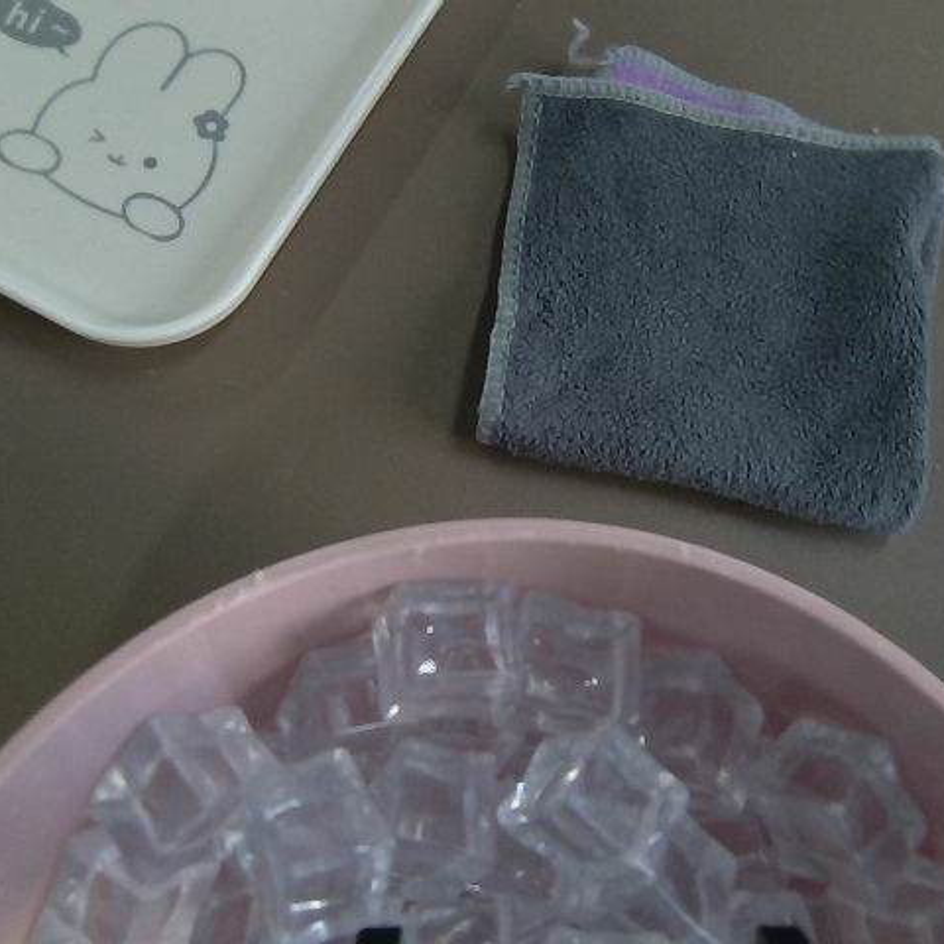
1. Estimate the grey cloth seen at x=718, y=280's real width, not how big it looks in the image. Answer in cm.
12.1 cm
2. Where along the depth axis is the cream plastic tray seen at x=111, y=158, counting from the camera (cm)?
26.3 cm
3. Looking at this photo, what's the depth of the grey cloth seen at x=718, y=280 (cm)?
26.0 cm
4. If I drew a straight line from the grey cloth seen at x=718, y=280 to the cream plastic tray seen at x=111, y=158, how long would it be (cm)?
17.9 cm
